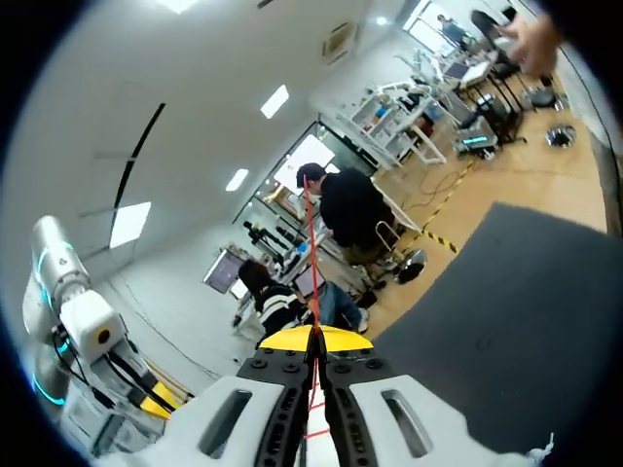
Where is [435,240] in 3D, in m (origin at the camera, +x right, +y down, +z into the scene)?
(1.048, 0.022, 1.596)

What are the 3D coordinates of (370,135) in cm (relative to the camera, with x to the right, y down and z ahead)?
(112.3, -215.1, 382.2)

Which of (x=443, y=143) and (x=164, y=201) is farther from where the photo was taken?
(x=443, y=143)

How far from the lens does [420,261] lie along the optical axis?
1.600m

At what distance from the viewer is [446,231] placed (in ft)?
5.058

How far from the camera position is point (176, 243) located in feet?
11.490

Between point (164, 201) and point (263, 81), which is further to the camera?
point (164, 201)

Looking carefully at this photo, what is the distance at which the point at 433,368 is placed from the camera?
0.802 ft

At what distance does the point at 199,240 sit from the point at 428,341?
4.869m

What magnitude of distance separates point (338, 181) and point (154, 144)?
6.200 ft

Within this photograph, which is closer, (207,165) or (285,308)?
(285,308)

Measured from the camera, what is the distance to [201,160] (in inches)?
99.95

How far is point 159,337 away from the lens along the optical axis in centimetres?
178.4

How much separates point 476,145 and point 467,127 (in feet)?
0.698

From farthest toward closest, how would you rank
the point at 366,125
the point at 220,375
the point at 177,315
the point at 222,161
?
the point at 366,125 > the point at 222,161 > the point at 177,315 > the point at 220,375

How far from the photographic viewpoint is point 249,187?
5.342 metres

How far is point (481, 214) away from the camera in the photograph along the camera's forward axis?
1233 mm

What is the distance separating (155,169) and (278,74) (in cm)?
216.7

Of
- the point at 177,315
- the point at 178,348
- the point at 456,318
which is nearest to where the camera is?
the point at 456,318

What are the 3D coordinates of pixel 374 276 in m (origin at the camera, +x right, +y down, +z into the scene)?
(0.619, 0.415, 2.125)

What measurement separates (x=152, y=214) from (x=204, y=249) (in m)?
1.996

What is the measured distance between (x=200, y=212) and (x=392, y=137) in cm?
439.0

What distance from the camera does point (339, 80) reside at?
11.680 feet
